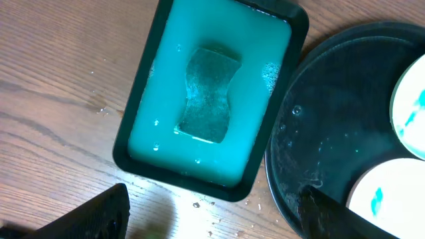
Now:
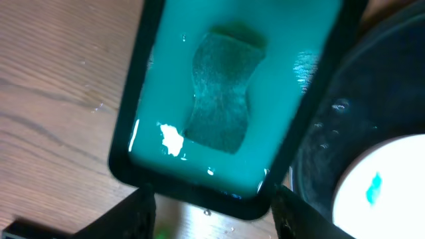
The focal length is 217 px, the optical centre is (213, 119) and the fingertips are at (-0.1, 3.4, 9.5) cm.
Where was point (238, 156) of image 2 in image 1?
[223, 144]
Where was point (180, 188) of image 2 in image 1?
[173, 177]
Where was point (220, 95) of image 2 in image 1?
[208, 94]
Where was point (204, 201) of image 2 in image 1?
[195, 187]
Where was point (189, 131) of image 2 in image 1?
[183, 124]
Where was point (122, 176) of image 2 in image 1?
[124, 166]
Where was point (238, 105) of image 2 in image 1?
[221, 103]
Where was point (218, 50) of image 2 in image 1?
[206, 61]
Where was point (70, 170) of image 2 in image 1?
[70, 169]
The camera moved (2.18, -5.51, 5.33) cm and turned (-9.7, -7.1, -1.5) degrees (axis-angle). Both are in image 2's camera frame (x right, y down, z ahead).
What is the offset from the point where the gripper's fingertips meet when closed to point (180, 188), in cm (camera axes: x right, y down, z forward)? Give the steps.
In image 1: (173, 177)
Lens distortion: small
With the camera's turn undone = (173, 177) rotated by (9.7, 7.1, 1.5) degrees = (200, 138)
Shift in y = 138 - 188 = -50 px
Pixels from centre = 138 - 119 = 19 px
Depth = (focal length * move down - pixels from centre * move ahead) / shift = (217 * (-5.51) - 19 * 5.33) / (-50) = (-1195.67 - 101.27) / (-50) = -1296.94 / (-50) = 25.9 cm
Right of the camera = (x - centre x) * depth / focal length = (180 - 213) * 25.9 / 217 = -3.9 cm
Down from the camera = (y - centre y) * depth / focal length = (188 - 119) * 25.9 / 217 = 8.2 cm
Offset = (right, down, depth) - fingertips = (-3.9, 8.2, 25.9) - (-0.1, 3.4, 9.5) = (-3.8, 4.8, 16.4) cm
Is that point where the fingertips would close? no
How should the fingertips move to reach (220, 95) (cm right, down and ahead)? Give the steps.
In image 1: (208, 94)
Lens distortion: small
With the camera's turn undone = (208, 94) rotated by (9.7, 7.1, 1.5) degrees = (237, 56)
Shift in y = 56 - 95 = -39 px
Pixels from centre = 56 - 119 = -63 px
Depth = (focal length * move down - pixels from centre * move ahead) / shift = (217 * (-5.51) - (-63) * 5.33) / (-39) = (-1195.67 - (-335.79)) / (-39) = -859.88 / (-39) = 22.0 cm
Right of the camera = (x - centre x) * depth / focal length = (220 - 213) * 22.0 / 217 = 0.7 cm
Down from the camera = (y - centre y) * depth / focal length = (95 - 119) * 22.0 / 217 = -2.4 cm
Offset = (right, down, depth) - fingertips = (0.7, -2.4, 22.0) - (-0.1, 3.4, 9.5) = (0.8, -5.8, 12.5) cm
Is that point where the fingertips would close? no
